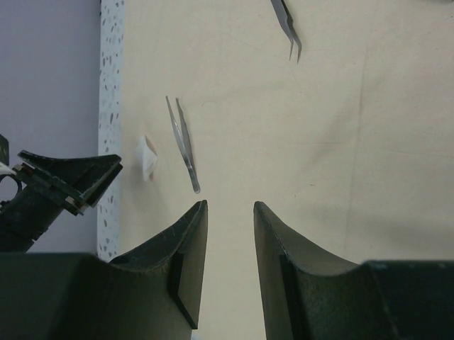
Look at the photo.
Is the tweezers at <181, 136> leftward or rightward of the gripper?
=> Left, I think.
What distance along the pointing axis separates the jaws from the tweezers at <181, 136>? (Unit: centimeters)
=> 19.8 cm in the pointing direction.
